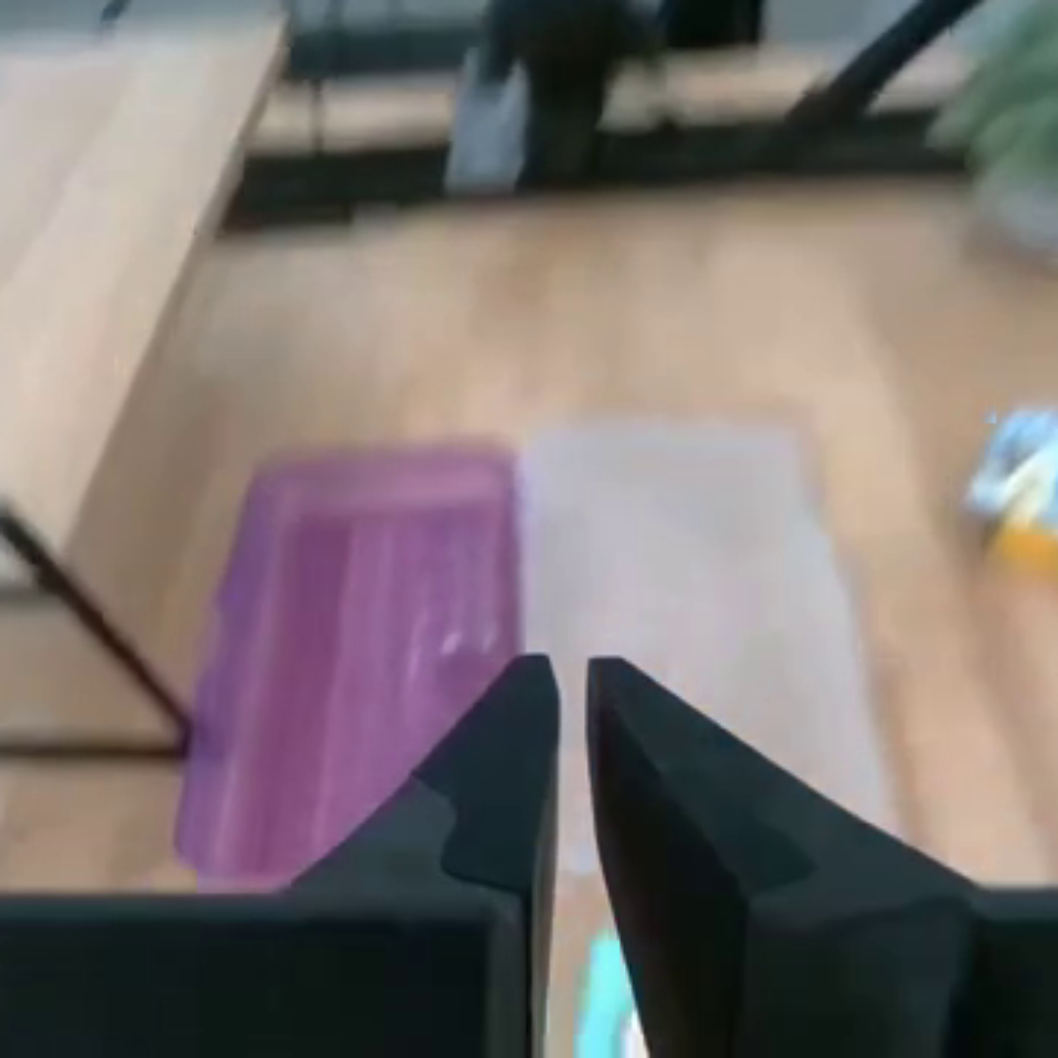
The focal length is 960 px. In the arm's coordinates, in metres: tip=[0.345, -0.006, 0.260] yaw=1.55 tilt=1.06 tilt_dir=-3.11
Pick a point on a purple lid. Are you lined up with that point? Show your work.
Purple lid: at (348, 662)
Spot straight below the gripper: below the image
Offset right in the image ≈ -0.100 m
Offset up in the image ≈ 0.183 m
Image right, in the arm's axes = (cos(yaw), sin(yaw)) = (cos(1.55), sin(1.55)) = (0.021, 1.000)
Image up, in the arm's axes = (-sin(yaw), cos(yaw)) = (-1.000, 0.021)
Move = offset right · image right + offset up · image up = -0.100 · (0.021, 1.000) + 0.183 · (-1.000, 0.021) = (-0.185, -0.096) m
Goal = tip + move = (0.345, -0.006) + (-0.185, -0.096) = (0.160, -0.102) m
Distance to move = √((-0.185)² + (-0.096)²) = 0.208 m
Lined up (within 0.02 m)? 0.208 ≥ 0.02, so no
